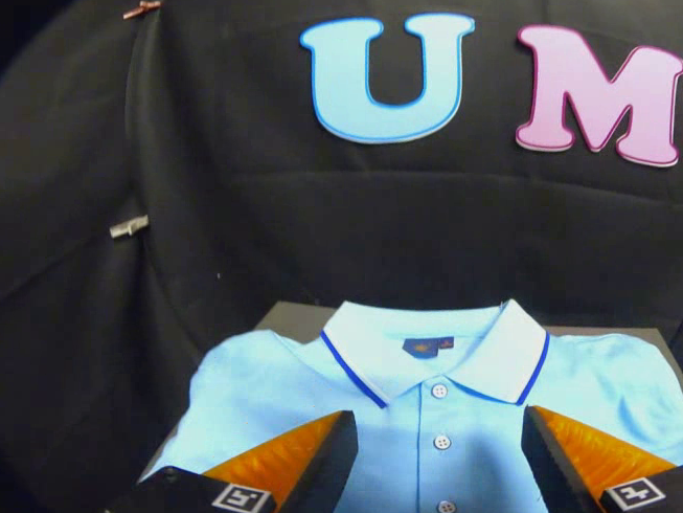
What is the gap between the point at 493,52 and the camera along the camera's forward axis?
490mm

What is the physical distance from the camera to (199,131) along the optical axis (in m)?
0.729

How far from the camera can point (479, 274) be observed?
693 mm

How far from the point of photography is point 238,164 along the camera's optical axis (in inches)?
29.32

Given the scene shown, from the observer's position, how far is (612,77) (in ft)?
1.380

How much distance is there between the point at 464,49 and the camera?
1.654ft

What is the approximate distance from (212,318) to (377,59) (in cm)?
86.6

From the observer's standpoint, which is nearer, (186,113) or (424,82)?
(424,82)

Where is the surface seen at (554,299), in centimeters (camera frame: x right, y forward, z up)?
(47.3, 65.6, -11.0)

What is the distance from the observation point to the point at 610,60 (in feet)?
1.327

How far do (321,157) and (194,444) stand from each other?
2.058 feet

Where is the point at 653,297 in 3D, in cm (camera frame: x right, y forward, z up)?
(73.0, 56.2, -10.4)

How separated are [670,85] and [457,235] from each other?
2.055 ft

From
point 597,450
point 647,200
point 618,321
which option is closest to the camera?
point 597,450

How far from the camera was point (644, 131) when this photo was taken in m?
0.438

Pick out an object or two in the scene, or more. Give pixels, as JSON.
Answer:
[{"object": "pale blue polo shirt", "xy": [437, 432]}, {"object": "tabletop", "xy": [285, 314]}, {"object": "light blue polo shirt", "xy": [444, 475]}]

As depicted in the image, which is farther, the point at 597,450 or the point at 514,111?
the point at 514,111

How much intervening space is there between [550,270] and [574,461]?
67.5 centimetres
